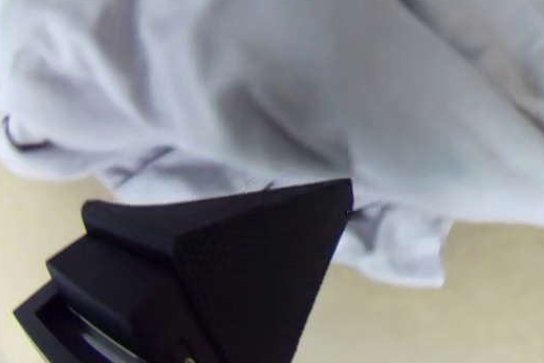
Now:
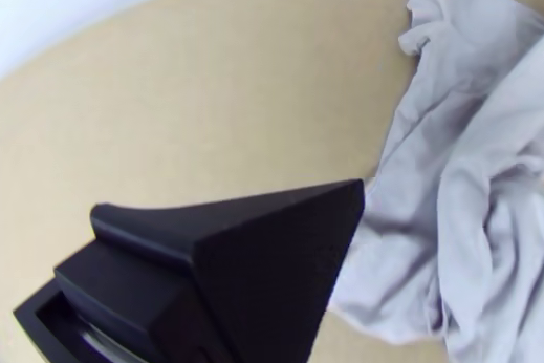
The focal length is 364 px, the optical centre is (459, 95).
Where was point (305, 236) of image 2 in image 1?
on the gripper
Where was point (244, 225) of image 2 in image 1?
on the gripper
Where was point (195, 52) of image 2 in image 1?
out of view
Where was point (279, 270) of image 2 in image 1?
on the gripper
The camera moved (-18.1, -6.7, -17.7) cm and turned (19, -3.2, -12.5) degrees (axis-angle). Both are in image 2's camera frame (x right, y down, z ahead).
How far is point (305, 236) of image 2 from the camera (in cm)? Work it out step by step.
Match in image 1: it moves with the camera, so can't triangulate
Depth ≈ 7.3 cm
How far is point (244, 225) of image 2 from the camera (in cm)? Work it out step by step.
Match in image 1: it moves with the camera, so can't triangulate
Depth ≈ 5.3 cm
